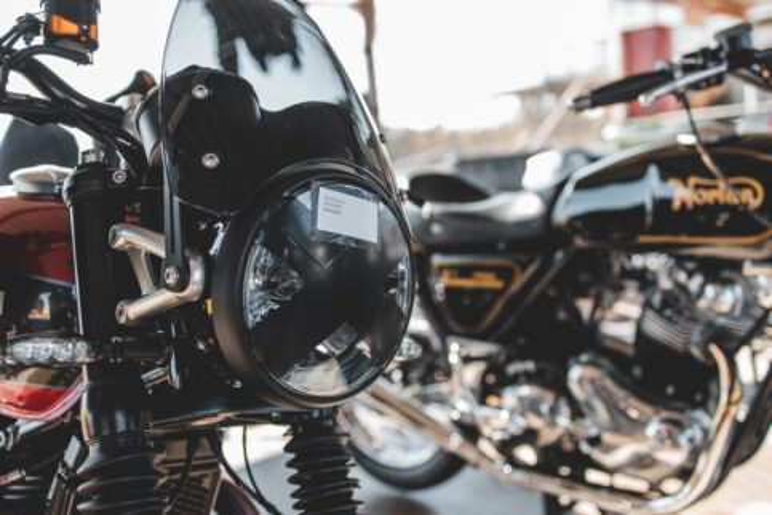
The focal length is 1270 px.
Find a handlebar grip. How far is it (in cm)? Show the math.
Location: (620, 90)
Edges: (571, 106), (672, 74)
Size in pixels = √((672 - 571)² + (106 - 74)²) = 106 px
Physical size ≈ 12.5 cm
Depth = focal length × physical size / size in pixels = 1270 × 12.5 / 106 = 149.8 cm
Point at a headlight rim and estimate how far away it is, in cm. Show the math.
Location: (240, 256)
Edges: (253, 387), (320, 160)
Size in pixels = √((320 - 253)² + (387 - 160)²) = 237 px
Physical size ≈ 18.0 cm
Depth = focal length × physical size / size in pixels = 1270 × 18.0 / 237 = 96.5 cm
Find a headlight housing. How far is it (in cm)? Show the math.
Location: (315, 285)
Edges: (286, 403), (341, 163)
Size in pixels = √((341 - 286)² + (403 - 163)²) = 246 px
Physical size ≈ 19.0 cm
Depth = focal length × physical size / size in pixels = 1270 × 19.0 / 246 = 98.1 cm
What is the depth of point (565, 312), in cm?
170.2
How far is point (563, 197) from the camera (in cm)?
164.5
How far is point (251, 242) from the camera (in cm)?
96.0
